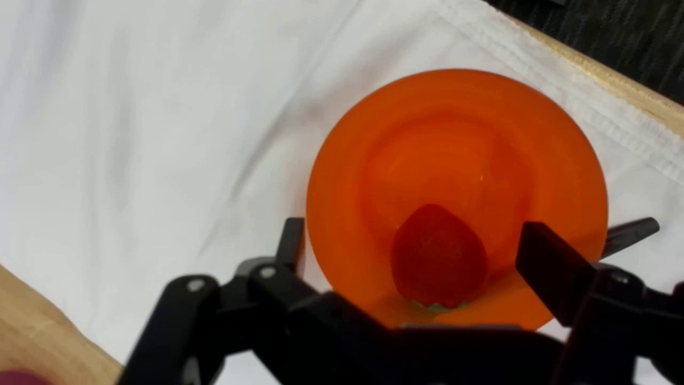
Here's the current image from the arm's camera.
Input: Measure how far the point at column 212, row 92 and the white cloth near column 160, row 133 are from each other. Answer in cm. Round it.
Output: 4 cm
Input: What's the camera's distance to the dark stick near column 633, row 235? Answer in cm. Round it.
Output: 19 cm
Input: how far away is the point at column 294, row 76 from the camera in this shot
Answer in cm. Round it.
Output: 21 cm
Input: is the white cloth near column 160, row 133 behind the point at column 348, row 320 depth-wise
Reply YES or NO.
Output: YES
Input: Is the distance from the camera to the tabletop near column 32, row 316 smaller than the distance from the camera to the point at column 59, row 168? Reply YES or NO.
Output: NO
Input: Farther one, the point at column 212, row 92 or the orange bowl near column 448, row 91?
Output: the point at column 212, row 92
